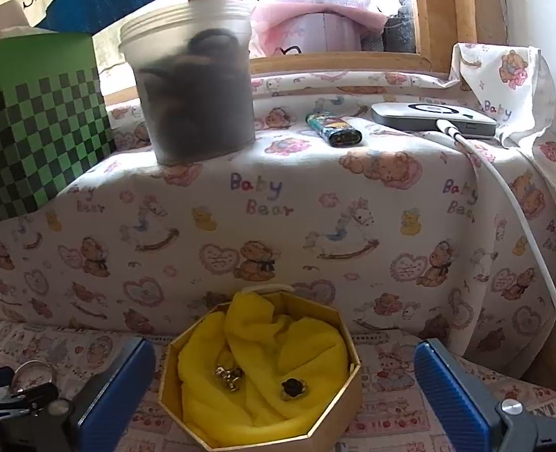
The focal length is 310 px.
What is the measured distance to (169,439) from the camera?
0.159 metres

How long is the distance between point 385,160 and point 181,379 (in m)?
0.184

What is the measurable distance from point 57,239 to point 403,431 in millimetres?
288

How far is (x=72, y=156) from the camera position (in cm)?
21.4

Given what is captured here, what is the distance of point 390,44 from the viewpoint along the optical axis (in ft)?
1.047

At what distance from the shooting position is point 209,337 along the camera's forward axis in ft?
0.665

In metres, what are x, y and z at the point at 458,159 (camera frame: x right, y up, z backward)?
(0.109, 0.043, -0.165)

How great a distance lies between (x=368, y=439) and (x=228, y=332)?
11.7 centimetres

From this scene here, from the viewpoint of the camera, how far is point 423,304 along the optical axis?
0.716 ft

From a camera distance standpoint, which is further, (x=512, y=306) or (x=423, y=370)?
(x=512, y=306)

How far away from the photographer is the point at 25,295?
243 millimetres

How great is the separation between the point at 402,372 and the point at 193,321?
0.168m

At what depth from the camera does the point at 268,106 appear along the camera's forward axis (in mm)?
260

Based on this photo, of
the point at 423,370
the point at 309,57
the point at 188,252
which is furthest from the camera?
the point at 309,57

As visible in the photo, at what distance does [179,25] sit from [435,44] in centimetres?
26.1

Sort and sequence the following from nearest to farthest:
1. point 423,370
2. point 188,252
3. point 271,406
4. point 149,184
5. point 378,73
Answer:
point 423,370, point 271,406, point 149,184, point 188,252, point 378,73

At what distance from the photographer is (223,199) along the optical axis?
182 millimetres

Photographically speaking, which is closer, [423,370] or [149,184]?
[423,370]

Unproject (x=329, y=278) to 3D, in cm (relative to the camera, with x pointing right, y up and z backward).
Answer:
(3.6, -3.6, -21.2)

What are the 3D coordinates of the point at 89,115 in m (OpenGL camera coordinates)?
(-0.171, 0.103, -0.234)

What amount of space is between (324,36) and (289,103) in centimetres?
12.6

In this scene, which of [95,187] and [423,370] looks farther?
[95,187]

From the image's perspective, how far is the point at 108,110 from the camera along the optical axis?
10.53 inches
